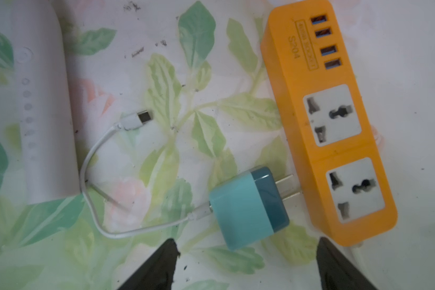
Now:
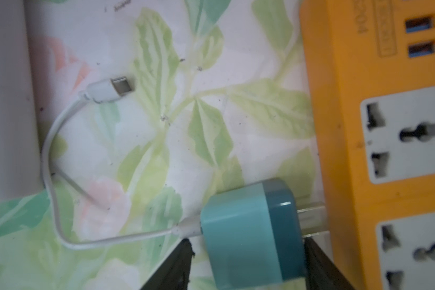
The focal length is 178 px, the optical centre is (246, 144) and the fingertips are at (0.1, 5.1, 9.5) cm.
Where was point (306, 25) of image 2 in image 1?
[265, 55]
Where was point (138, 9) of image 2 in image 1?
[149, 54]
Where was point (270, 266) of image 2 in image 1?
[264, 224]
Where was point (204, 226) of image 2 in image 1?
[213, 204]
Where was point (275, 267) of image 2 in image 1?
[268, 224]
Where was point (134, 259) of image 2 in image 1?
[156, 241]
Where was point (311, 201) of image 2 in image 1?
[286, 174]
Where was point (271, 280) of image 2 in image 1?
[266, 233]
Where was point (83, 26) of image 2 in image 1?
[108, 69]
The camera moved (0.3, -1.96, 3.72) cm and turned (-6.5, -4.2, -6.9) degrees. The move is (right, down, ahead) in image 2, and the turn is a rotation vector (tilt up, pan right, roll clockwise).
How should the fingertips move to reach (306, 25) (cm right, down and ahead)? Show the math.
Match in image 1: (265, 55)
Lens distortion: small, but non-square pixels can throw off triangulation
Depth by eye ≈ 8.9 cm
Right of the camera ≈ 3.0 cm
Down from the camera ≈ -5.6 cm
From the fingertips = (right, down, depth) - fingertips = (3.0, -5.6, 8.9) - (0.1, 5.1, 9.5) = (2.9, -10.7, -0.6) cm
Between the fingers? no
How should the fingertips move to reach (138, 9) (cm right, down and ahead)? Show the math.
Match in image 1: (149, 54)
Lens distortion: small
Without the rotation = (149, 54) rotated by (6.5, 4.2, 6.9) degrees = (172, 20)
Disparity in x = 172 - 138 = 34 px
Pixels from centre = 172 - 246 = -74 px
Depth = (focal length × move right - pixels from centre × move ahead) / disparity = (178 × 0.3 - (-74) × 3.72) / 34 = (53.4 - (-275.28)) / 34 = 328.68 / 34 = 9.7 cm
Right of the camera ≈ -5.9 cm
Down from the camera ≈ -6.9 cm
From the fingertips = (right, down, depth) - fingertips = (-5.9, -6.9, 9.7) - (0.1, 5.1, 9.5) = (-6.0, -12.0, 0.2) cm
Between the fingers? no
